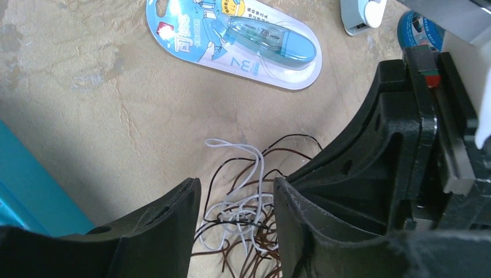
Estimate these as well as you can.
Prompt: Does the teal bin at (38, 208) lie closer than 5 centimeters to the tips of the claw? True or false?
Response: False.

